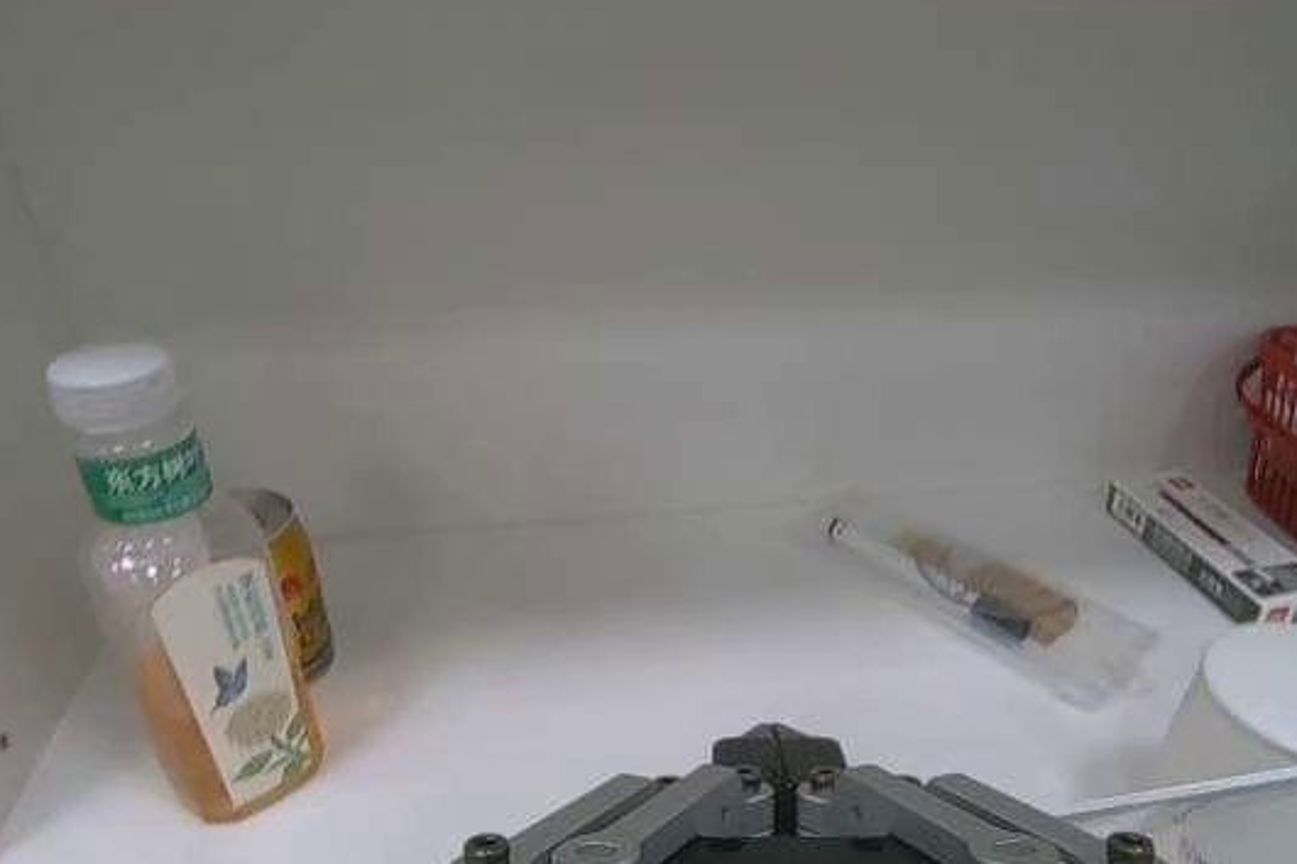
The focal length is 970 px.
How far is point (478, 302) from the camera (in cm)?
55.0
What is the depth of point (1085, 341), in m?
0.639
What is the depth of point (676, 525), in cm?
63.8
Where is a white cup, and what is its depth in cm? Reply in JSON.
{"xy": [1285, 862], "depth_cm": 36.4}
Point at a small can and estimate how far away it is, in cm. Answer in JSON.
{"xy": [277, 507], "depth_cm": 47.2}
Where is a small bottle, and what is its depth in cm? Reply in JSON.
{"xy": [174, 561], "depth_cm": 35.9}
